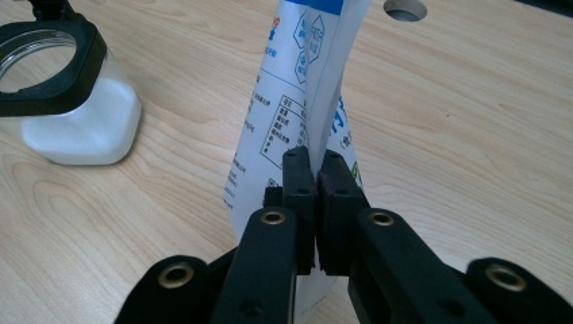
**Would you say the surface at <173, 22> lies more than 20 centimeters from where the camera is? Yes or no?**
Yes.

**How far from the camera would you say the surface at <27, 201> is? (in cm)**
22.2 centimeters.

**Next: the surface at <176, 104> or the surface at <537, 226>, which is closer to the camera?**
The surface at <537, 226>.

**How much further from the lens than the surface at <308, 176> is the surface at <415, 168>? (in cm)**
14.5 centimeters.

